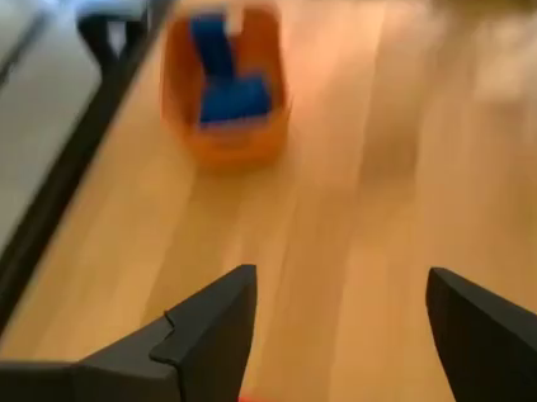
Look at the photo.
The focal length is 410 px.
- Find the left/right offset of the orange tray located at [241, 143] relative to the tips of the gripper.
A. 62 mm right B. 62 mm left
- B.
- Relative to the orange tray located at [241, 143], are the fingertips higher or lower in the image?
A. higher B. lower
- B.
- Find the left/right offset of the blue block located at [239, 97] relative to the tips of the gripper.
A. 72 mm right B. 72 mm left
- B.
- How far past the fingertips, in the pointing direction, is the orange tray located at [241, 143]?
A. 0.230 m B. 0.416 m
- A.
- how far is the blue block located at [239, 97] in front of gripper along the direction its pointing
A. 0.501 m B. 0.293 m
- B.
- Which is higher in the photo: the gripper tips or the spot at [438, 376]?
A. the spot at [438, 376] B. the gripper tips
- B.
